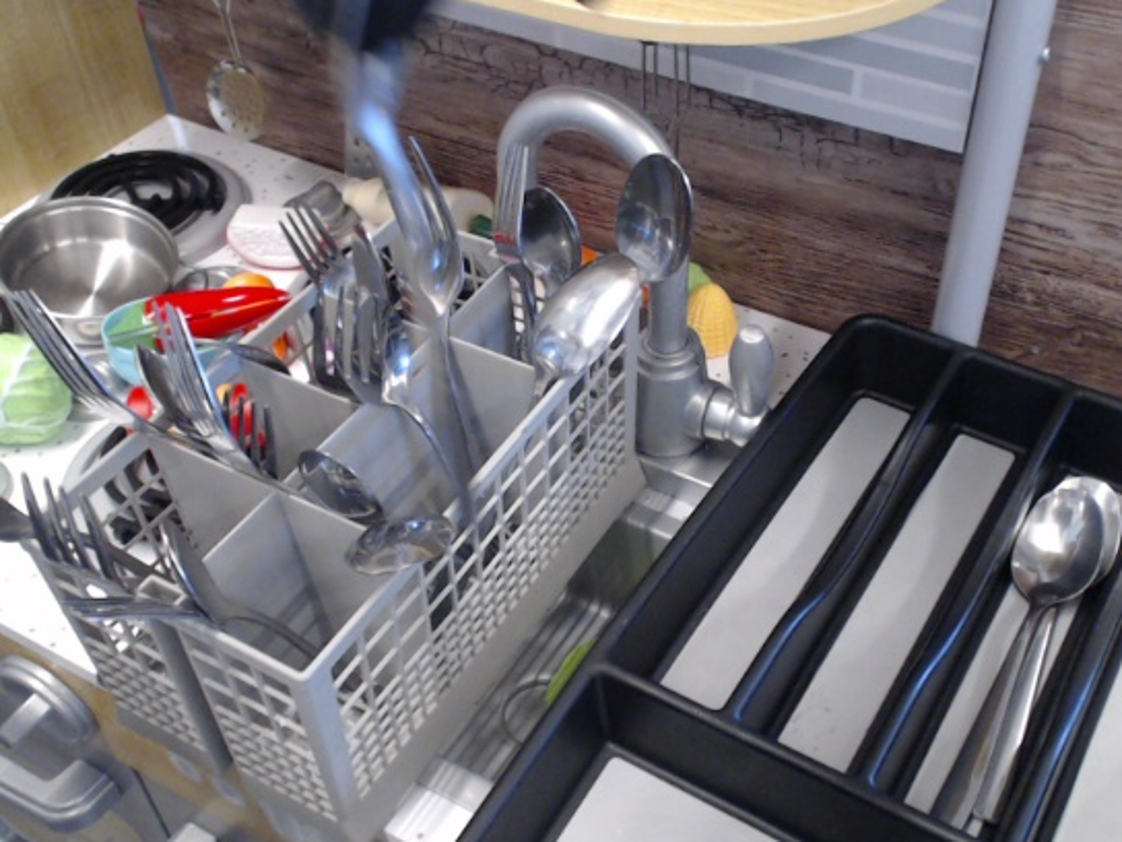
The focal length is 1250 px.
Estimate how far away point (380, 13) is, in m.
0.282
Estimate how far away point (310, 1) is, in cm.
28.9
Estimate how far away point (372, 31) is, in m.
0.285
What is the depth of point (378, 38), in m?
0.285
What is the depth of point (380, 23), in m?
0.283
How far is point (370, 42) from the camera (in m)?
0.287
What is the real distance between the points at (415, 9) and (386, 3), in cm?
0.7
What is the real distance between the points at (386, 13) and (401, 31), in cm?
0.5
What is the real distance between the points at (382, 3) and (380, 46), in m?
0.011
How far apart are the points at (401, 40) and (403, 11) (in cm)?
0.8
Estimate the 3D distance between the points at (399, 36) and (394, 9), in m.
0.006
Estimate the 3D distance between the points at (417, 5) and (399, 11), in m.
0.005
